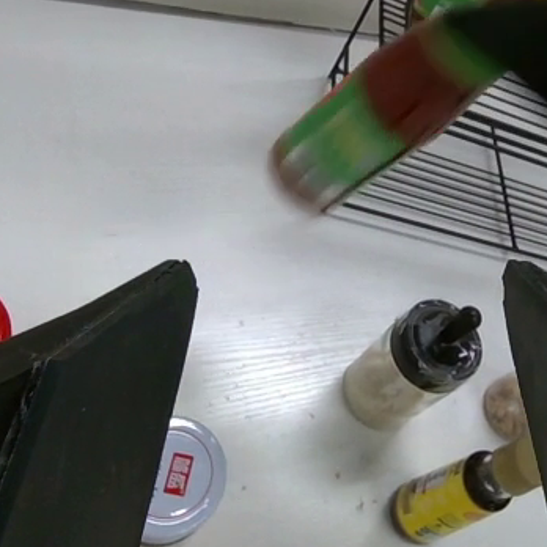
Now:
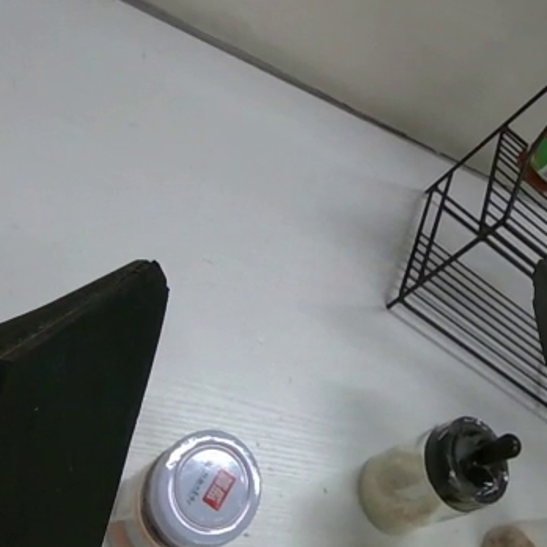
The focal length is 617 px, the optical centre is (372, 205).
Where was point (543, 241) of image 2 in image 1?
hidden
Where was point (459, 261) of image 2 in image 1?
hidden
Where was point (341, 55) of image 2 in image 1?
out of view
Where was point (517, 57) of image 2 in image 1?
out of view
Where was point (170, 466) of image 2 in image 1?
hidden
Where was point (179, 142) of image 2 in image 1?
[33, 119]
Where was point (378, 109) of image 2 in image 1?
[248, 5]
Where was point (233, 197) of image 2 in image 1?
[116, 157]
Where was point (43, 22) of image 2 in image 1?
out of view
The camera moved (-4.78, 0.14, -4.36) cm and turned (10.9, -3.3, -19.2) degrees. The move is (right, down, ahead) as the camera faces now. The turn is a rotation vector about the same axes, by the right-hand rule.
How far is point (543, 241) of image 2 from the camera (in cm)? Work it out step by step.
Match in image 1: hidden, so can't triangulate
Estimated depth: about 87.1 cm
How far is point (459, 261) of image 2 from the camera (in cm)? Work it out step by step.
Match in image 1: hidden, so can't triangulate
Estimated depth: about 73.0 cm
